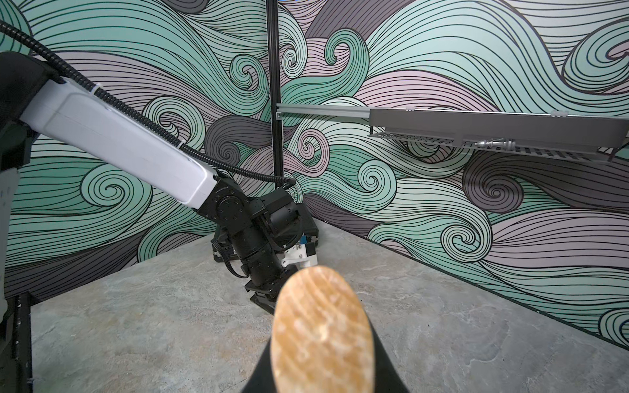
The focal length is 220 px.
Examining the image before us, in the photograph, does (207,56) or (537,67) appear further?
(207,56)

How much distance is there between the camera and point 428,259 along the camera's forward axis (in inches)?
26.59

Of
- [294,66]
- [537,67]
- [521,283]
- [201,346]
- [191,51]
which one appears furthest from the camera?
[294,66]

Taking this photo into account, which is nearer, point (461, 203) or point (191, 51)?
point (461, 203)

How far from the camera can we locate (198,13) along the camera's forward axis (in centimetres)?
63.5

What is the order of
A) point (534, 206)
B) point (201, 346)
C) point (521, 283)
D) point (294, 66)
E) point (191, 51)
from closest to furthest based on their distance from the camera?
point (201, 346), point (534, 206), point (521, 283), point (191, 51), point (294, 66)

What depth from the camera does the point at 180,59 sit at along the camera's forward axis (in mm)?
627

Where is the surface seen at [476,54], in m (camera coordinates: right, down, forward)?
(0.347, -0.291, 0.491)

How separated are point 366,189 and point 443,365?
18.75 inches

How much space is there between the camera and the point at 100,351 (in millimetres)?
384

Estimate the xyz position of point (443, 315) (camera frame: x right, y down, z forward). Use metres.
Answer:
(0.279, 0.254, 0.498)

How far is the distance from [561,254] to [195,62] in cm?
104.4

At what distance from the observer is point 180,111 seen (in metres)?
0.658

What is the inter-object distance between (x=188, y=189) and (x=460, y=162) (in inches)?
24.00

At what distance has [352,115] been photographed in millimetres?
698

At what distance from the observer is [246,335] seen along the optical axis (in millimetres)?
426

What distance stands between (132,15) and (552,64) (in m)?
0.926

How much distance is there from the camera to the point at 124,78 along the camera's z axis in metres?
0.547

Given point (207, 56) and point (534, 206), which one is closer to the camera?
point (534, 206)

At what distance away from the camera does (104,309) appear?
45.9cm

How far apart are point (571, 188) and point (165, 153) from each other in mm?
741

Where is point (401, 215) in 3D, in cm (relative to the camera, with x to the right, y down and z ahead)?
(25.7, 6.0, 70.0)

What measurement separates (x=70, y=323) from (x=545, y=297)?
1019 millimetres
